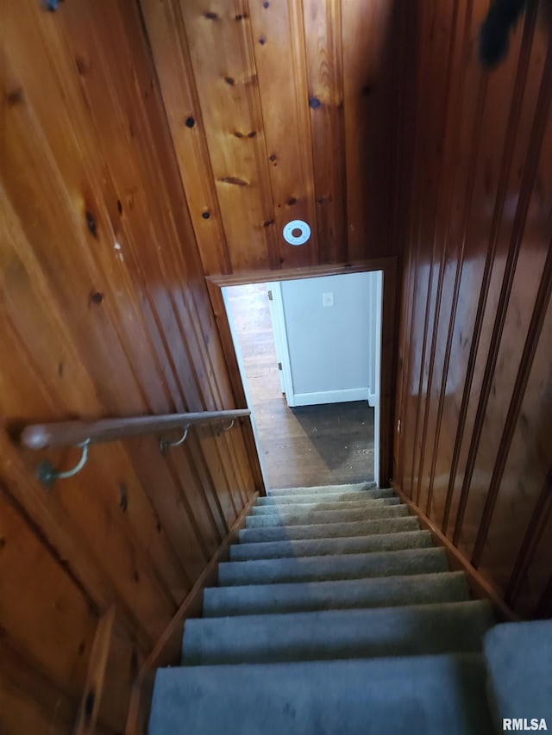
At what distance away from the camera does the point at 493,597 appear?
1.51 metres

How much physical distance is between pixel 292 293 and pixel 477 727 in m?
3.19

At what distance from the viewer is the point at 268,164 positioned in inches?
78.1

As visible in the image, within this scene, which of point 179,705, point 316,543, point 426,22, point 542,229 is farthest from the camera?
point 316,543

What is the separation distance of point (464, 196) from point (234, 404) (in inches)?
72.0

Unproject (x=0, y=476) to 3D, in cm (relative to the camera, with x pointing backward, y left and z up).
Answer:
(-77, 48, -19)

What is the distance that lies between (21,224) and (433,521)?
2.10 metres

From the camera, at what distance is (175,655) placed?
58.4 inches

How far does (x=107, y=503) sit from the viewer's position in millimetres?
1133

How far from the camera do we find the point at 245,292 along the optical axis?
6070 mm

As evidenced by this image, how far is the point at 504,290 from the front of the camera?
1167 millimetres

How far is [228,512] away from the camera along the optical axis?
245 centimetres

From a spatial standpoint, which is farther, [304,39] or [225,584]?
[225,584]

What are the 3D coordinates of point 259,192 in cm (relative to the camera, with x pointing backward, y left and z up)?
(-206, 8, 82)

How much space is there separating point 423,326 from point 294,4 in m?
1.35

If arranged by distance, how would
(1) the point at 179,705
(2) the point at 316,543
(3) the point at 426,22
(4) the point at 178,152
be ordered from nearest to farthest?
1. (1) the point at 179,705
2. (3) the point at 426,22
3. (4) the point at 178,152
4. (2) the point at 316,543

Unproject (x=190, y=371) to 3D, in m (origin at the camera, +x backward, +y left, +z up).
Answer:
(-1.93, 0.38, -0.02)

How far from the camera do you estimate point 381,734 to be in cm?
111

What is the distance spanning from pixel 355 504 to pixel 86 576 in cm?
222

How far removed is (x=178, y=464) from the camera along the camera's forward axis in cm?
167

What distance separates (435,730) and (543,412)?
83 centimetres

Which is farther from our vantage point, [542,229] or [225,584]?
[225,584]

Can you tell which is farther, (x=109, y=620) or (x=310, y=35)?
(x=310, y=35)
